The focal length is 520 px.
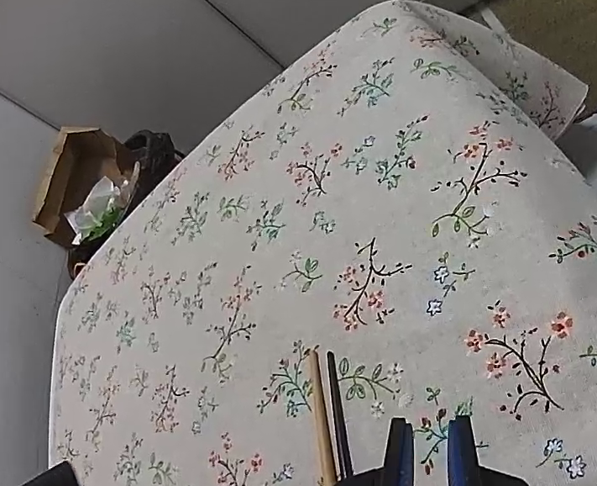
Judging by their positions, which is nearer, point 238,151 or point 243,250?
point 243,250

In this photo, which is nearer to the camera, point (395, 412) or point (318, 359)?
point (395, 412)

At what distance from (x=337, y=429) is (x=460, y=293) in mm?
98

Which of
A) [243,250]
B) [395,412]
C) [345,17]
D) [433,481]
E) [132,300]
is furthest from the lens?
[345,17]

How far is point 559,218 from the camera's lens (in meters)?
0.23

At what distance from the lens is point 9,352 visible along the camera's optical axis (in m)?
0.69

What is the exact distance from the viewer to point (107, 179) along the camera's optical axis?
0.72 m

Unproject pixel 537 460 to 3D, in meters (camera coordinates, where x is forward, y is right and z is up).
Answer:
(0.184, 0.096, -0.090)

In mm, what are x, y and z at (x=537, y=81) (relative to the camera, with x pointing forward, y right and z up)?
(486, 241, 177)

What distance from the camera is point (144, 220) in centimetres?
55.3

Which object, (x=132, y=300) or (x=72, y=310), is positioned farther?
(x=72, y=310)

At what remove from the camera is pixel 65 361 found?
56.8 cm

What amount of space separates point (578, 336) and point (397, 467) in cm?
13.9

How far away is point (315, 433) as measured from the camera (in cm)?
27.7

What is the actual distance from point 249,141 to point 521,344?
314 mm

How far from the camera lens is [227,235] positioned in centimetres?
42.4

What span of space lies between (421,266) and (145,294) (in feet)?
1.01

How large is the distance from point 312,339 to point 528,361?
0.452 ft

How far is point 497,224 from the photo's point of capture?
247 mm

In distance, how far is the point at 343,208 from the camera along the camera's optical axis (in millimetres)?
338

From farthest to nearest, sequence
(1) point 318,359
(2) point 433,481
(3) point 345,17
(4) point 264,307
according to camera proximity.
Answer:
(3) point 345,17, (4) point 264,307, (1) point 318,359, (2) point 433,481

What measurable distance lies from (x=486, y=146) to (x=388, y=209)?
7.0cm

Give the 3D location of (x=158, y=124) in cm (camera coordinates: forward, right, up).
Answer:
(99.0, -28.6, 23.6)
